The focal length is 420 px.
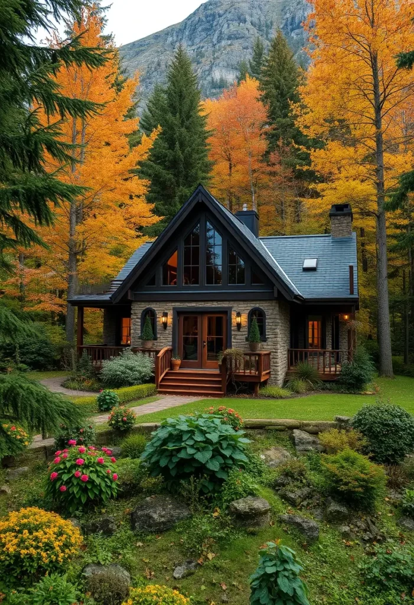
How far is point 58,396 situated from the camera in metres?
3.95

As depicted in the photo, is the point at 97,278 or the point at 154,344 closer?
the point at 154,344

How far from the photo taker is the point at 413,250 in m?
22.5

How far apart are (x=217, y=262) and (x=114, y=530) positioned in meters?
10.5

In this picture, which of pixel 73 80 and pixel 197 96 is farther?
pixel 197 96

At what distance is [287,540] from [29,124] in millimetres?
5627

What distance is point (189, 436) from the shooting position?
5.70 m

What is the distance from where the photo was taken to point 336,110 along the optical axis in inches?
664

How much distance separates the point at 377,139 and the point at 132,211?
1047cm

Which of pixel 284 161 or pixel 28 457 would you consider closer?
pixel 28 457

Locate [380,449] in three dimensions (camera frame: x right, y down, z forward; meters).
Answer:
(2.90, 2.46, 6.93)

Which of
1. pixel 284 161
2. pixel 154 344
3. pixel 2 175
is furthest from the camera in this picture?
pixel 284 161

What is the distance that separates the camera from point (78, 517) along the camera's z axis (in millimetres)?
5453

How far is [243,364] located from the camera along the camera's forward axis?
13406mm

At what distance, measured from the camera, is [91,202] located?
1780 cm

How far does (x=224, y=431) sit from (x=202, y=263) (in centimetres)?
940

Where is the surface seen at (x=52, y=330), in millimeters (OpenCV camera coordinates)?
(-7494, 1364, 20203)

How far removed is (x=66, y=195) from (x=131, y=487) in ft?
13.7

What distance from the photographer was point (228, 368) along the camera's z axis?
13062 mm

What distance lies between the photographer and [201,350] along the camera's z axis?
14805 mm

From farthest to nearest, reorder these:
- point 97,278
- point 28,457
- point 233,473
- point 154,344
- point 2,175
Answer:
point 97,278 > point 154,344 > point 28,457 > point 233,473 > point 2,175

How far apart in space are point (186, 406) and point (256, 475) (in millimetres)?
4481

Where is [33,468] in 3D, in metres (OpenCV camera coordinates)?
(-2.84, 2.72, 6.80)
